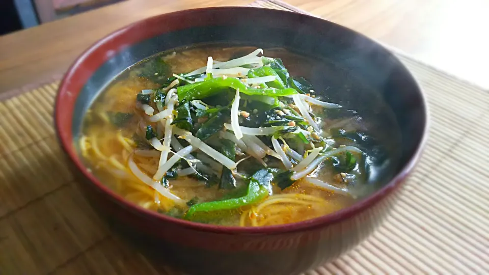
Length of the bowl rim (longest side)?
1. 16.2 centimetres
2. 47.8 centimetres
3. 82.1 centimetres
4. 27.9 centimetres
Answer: 1
